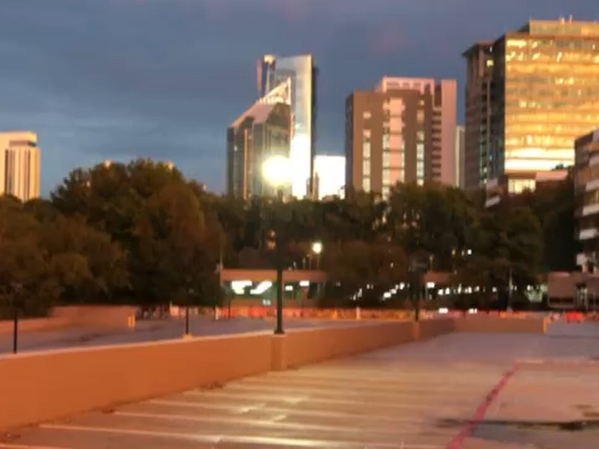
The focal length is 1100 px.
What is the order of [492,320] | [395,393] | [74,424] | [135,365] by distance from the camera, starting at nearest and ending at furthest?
[74,424] → [135,365] → [395,393] → [492,320]

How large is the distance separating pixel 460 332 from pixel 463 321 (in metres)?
3.72

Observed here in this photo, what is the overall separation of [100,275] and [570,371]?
47.8m

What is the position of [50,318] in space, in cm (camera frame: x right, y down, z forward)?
(-1457, 552, 6384)

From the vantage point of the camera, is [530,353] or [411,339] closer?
[530,353]

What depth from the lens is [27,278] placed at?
61080mm

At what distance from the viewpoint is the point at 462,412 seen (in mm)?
18470

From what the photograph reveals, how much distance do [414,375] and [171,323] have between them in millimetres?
46044

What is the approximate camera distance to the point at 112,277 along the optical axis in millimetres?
73860

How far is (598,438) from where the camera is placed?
15393 millimetres

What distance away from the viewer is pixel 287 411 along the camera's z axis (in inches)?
701

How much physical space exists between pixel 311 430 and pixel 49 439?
373 centimetres

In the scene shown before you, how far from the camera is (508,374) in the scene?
28.3 meters

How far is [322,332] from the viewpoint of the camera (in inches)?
1250

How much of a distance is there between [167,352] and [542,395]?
767 cm

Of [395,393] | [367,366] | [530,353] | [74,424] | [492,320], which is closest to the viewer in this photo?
[74,424]

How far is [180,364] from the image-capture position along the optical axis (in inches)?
794

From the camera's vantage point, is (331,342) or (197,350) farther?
(331,342)

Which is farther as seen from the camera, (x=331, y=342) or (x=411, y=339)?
(x=411, y=339)

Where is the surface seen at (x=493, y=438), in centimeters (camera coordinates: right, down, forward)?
(270, 297, 1523)

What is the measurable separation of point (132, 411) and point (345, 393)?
19.1 feet

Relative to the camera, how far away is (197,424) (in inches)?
618

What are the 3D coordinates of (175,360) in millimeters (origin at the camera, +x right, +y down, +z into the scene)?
(-2264, 2480, 19897)
